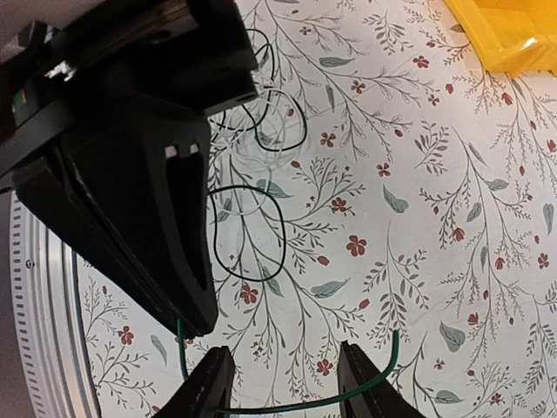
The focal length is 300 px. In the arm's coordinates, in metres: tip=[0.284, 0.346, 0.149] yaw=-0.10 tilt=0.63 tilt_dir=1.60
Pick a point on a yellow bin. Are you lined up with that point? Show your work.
Yellow bin: pixel (511, 34)
Spot straight below the gripper: (299, 303)
Gap right in the picture: about 0.282 m
Gap up in the picture: about 0.287 m
Picture right, in the arm's axes = (cos(yaw), sin(yaw)) = (cos(-0.10), sin(-0.10)) = (0.995, -0.100)
Picture up, in the arm's axes = (-sin(yaw), cos(yaw)) = (0.100, 0.995)
Move = gap right * picture right + gap up * picture up = 0.282 * (0.995, -0.100) + 0.287 * (0.100, 0.995) = (0.309, 0.257) m
New position = tip + move = (0.284, 0.346) + (0.309, 0.257) = (0.593, 0.603) m
Length of the move = sqrt(0.309^2 + 0.257^2) = 0.402 m
Lined up (within 0.02 m)? 0.402 >= 0.02, so no
